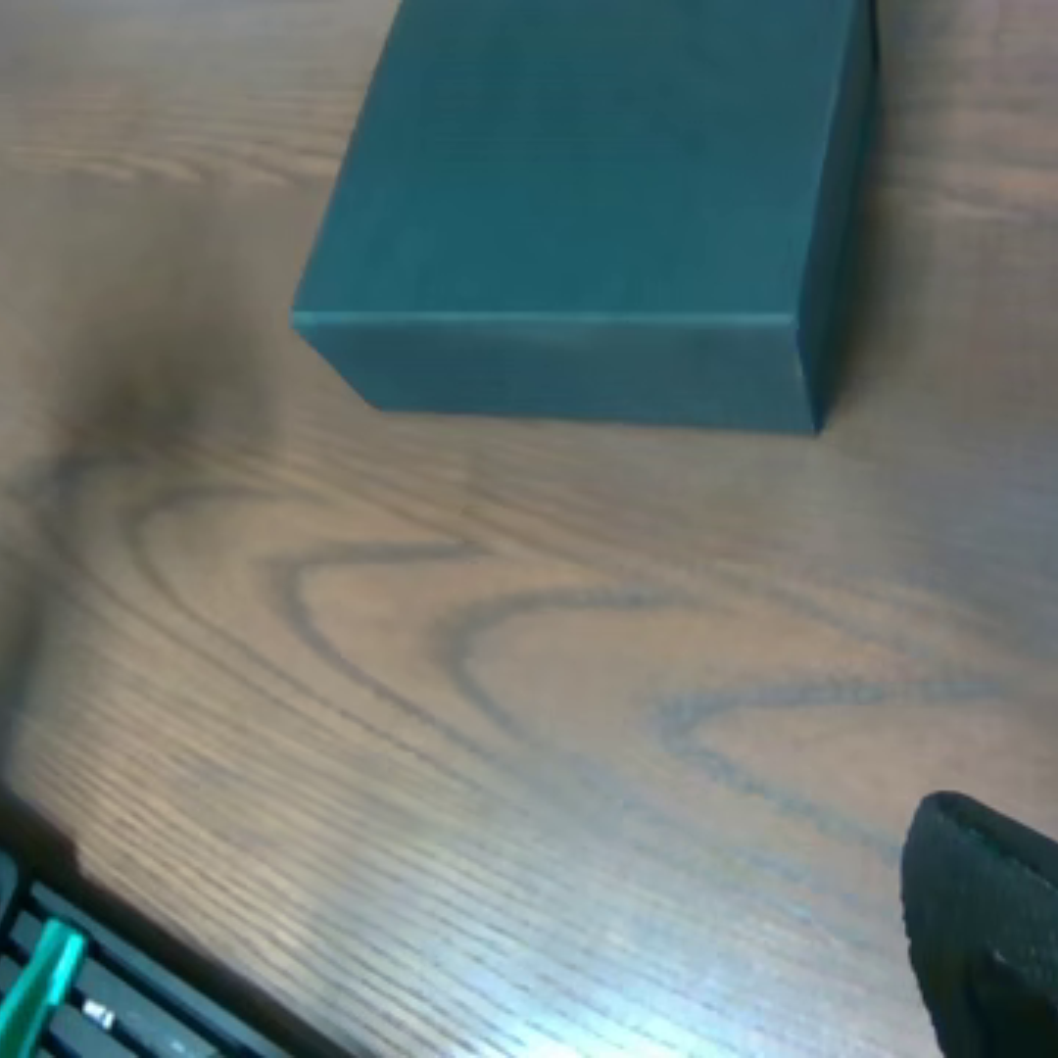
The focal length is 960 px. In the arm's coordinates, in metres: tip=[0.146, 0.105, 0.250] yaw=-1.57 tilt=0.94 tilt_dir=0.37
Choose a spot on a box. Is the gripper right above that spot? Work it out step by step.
Box: pixel (583, 251)
Going straight down, the gripper lands at: (787, 930)
Offset right in the picture ≈ -0.027 m
Offset up in the picture ≈ 0.222 m
Picture right, in the arm's axes = (cos(yaw), sin(yaw)) = (cos(-1.57), sin(-1.57)) = (0.001, -1.000)
Picture up, in the arm's axes = (-sin(yaw), cos(yaw)) = (1.000, 0.001)
Move = offset right × picture right + offset up × picture up = -0.027 × (0.001, -1.000) + 0.222 × (1.000, 0.001) = (0.222, 0.027) m
New position = tip + move = (0.146, 0.105) + (0.222, 0.027) = (0.368, 0.132) m
Distance to move = √(0.222² + 0.027²) = 0.224 m
Lined up (within 0.02 m)? 0.224 ≥ 0.02, so no
